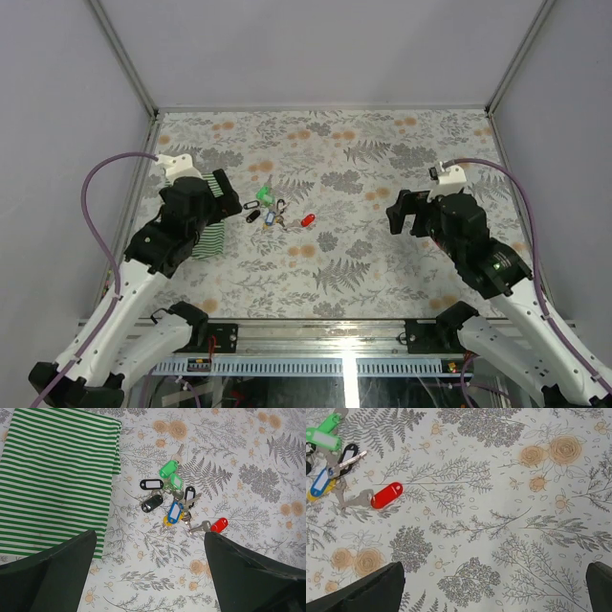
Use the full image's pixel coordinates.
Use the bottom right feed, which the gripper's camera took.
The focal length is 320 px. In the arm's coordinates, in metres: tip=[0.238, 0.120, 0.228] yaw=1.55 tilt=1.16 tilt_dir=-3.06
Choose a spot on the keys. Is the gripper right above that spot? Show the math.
Keys: at (326, 464)
Where the gripper would land: (541, 600)
Error right in the image ≈ -0.303 m
Error up in the image ≈ 0.196 m
Image right, in the arm's axes = (cos(yaw), sin(yaw)) = (cos(1.55), sin(1.55)) = (0.021, 1.000)
Image up, in the arm's axes = (-sin(yaw), cos(yaw)) = (-1.000, 0.021)
Move = error right * image right + error up * image up = -0.303 * (0.021, 1.000) + 0.196 * (-1.000, 0.021) = (-0.202, -0.299) m
Goal = tip + move = (0.238, 0.120) + (-0.202, -0.299) = (0.036, -0.179) m
Length of the move = sqrt((-0.202)^2 + (-0.299)^2) = 0.361 m
Lined up (within 0.02 m)? 0.361 >= 0.02, so no
